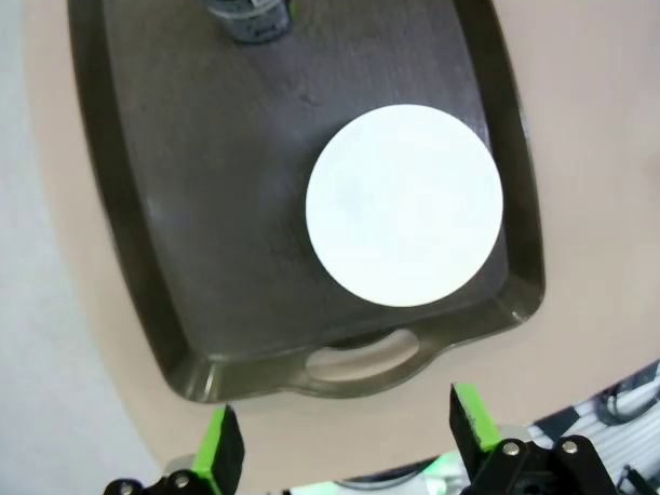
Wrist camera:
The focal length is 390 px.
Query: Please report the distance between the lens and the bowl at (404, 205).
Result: 20.9 centimetres
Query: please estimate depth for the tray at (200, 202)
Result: 25.3 centimetres
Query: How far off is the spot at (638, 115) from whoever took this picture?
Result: 26.0 centimetres
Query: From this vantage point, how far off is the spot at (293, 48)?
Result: 23.5 centimetres
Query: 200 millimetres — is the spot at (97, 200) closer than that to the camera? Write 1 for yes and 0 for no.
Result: 0
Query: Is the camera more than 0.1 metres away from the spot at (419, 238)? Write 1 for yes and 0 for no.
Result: 1
